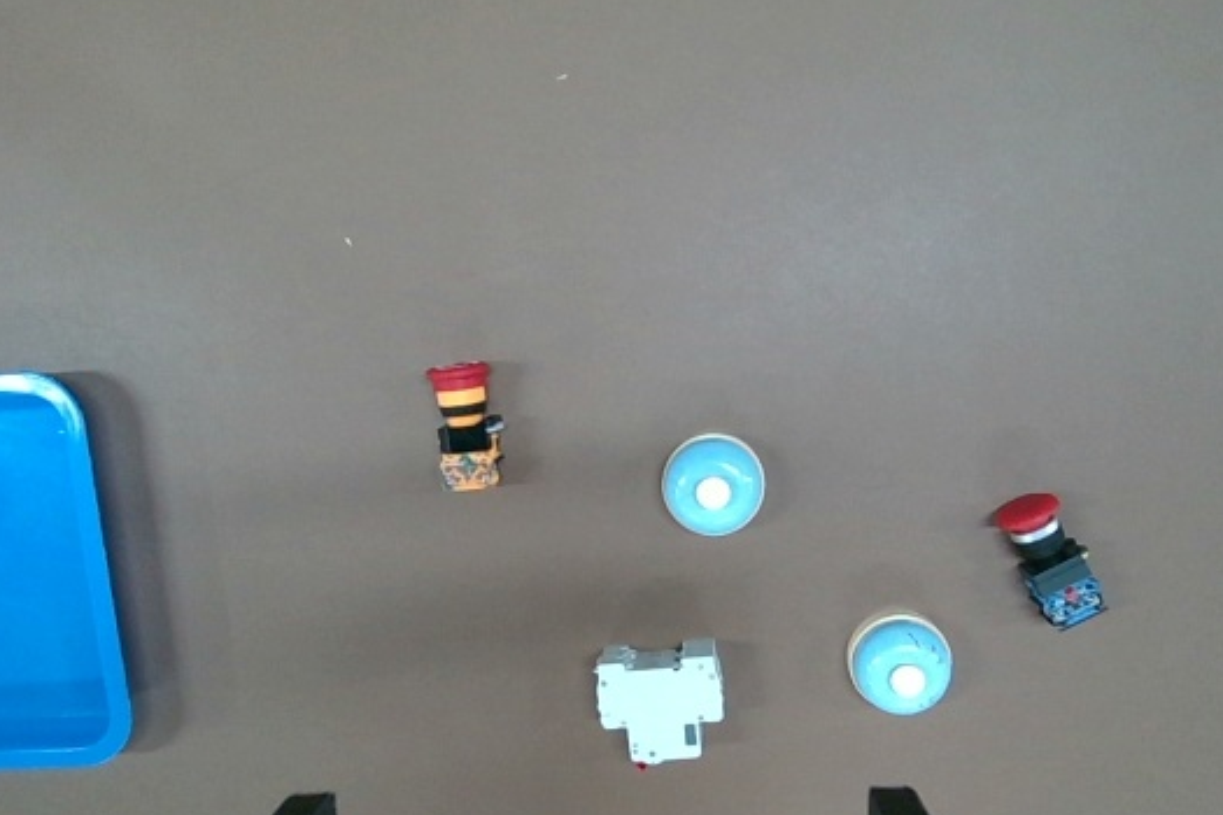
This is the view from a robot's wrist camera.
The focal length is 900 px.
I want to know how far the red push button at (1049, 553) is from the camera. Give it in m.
about 0.537 m

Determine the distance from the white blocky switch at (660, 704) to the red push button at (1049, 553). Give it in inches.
about 9.9 in

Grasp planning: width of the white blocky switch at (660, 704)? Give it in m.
about 0.079 m

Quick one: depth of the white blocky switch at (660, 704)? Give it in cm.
about 56.1 cm

